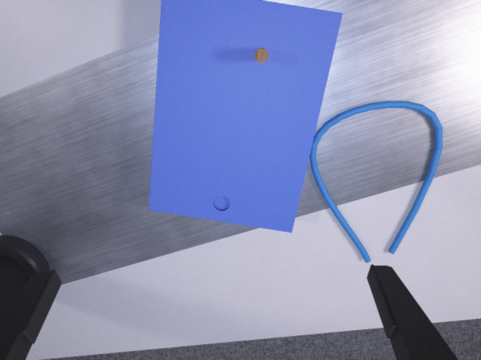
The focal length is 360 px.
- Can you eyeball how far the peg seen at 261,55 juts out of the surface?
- Approx. 3 centimeters.
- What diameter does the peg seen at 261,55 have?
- Approx. 1 centimeter.
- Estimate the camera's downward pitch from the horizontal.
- Approx. 69°.
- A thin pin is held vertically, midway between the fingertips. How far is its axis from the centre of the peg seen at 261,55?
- Approx. 6 centimeters.
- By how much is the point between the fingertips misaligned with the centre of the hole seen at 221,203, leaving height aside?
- Approx. 8 centimeters.
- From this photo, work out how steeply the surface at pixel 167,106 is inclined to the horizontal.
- Approx. 0°.
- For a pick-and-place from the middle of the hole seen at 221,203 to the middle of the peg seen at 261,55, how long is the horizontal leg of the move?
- Approx. 14 centimeters.
